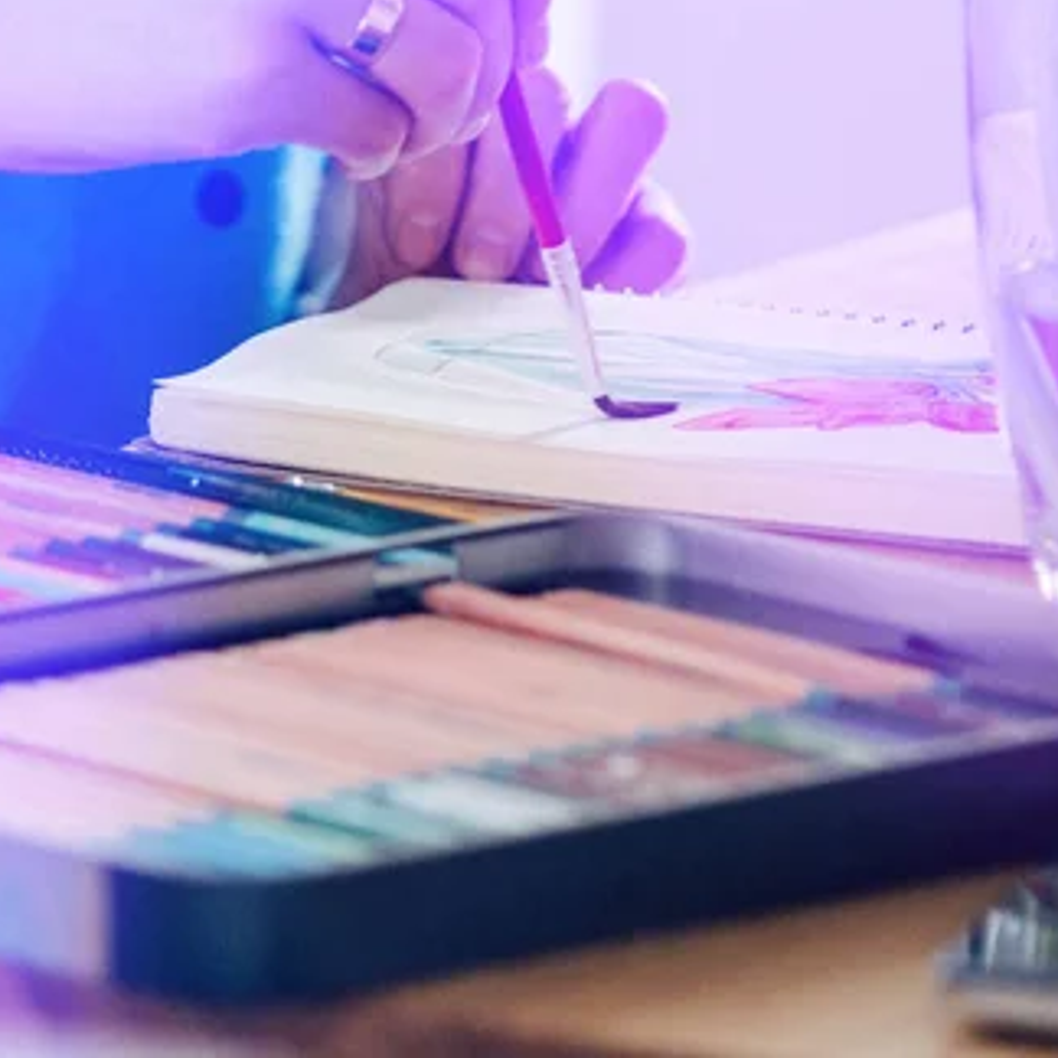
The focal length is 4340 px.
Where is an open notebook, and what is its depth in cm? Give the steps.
Location: (556, 448)
Edge pixels: (164, 383), (1000, 435)
Span in pixels = sqrt((1000 - 164)**2 + (435 - 383)**2) = 838 px
Physical span ~ 21.0 cm
Distance from the camera = focal length * physical span / span in pixels = 4340 * 21.0 / 838 = 108.8 cm
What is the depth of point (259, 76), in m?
1.071
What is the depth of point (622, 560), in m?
0.907
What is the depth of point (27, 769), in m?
0.789
